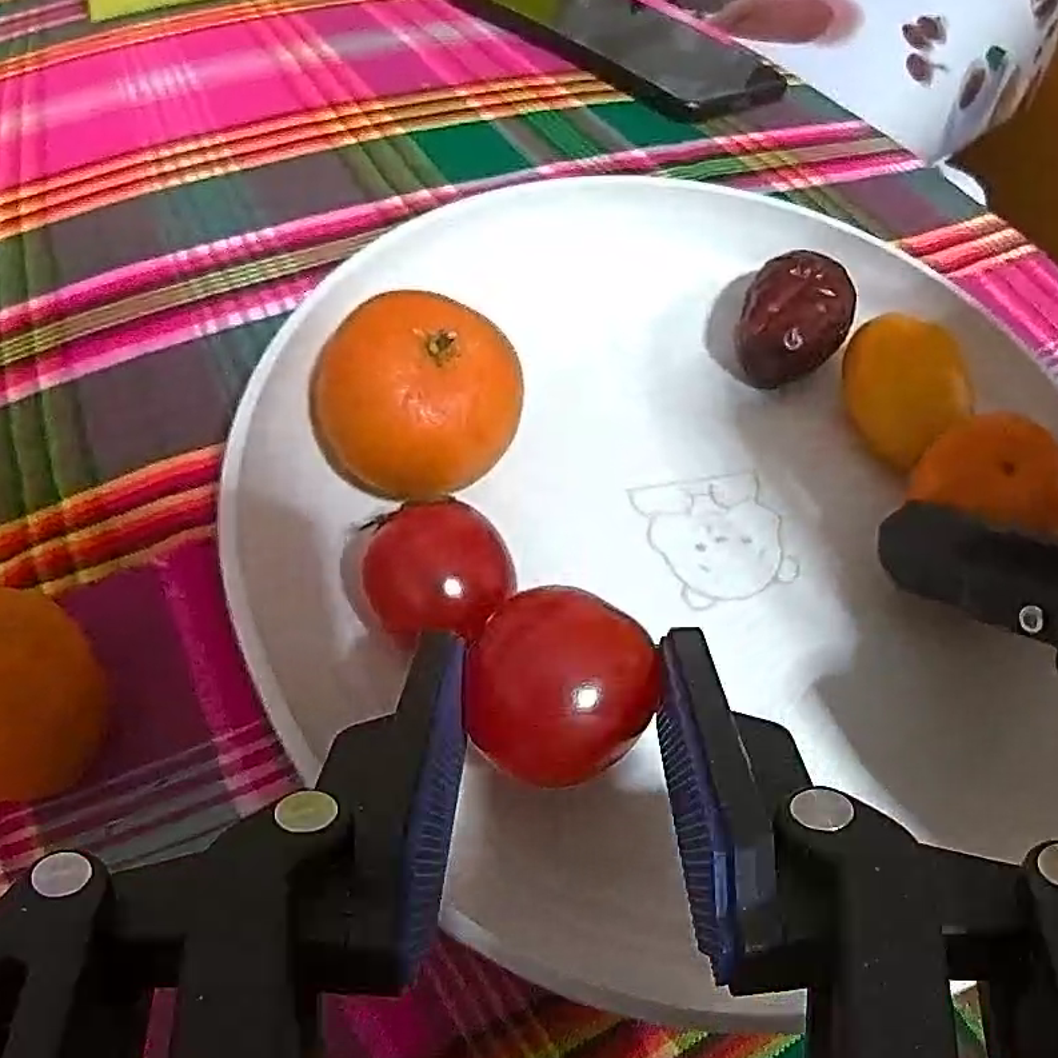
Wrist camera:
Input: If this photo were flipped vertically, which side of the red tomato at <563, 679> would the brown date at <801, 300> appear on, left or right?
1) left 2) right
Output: 2
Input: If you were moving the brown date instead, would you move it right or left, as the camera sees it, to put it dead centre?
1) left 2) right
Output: 1
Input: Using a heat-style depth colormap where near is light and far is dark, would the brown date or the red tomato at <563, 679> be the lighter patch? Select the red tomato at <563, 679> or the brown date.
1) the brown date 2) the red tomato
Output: 2
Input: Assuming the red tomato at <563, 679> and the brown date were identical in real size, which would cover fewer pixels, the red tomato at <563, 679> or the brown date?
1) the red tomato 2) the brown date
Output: 2
